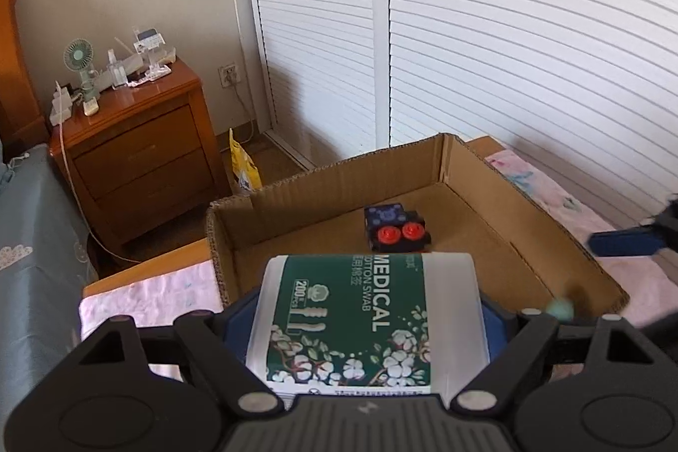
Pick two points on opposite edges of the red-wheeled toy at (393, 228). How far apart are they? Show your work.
True span ≈ 5.2 cm
Edge pixels: (366, 230), (425, 226)
Apparent span = √((425 - 366)² + (230 - 226)²) = 59 px
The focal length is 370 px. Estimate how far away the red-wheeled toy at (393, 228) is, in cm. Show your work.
Depth = focal length · true span / apparent span = 370 · 5.2 / 59 = 32.6 cm
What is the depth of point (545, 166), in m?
0.55
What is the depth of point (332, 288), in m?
0.12
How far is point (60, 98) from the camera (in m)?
0.79
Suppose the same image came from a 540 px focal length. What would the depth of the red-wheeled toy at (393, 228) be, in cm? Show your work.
Depth = focal length · true span / apparent span = 540 · 5.2 / 59 = 47.6 cm
